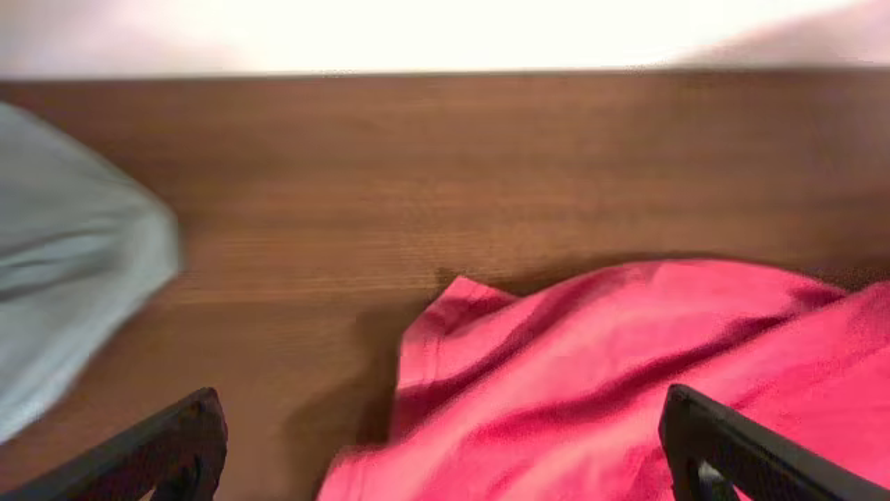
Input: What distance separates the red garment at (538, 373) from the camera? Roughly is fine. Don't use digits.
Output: Nine inches.
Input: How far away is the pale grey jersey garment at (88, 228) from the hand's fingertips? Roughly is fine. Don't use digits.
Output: Ten inches.
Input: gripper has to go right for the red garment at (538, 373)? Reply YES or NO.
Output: YES.
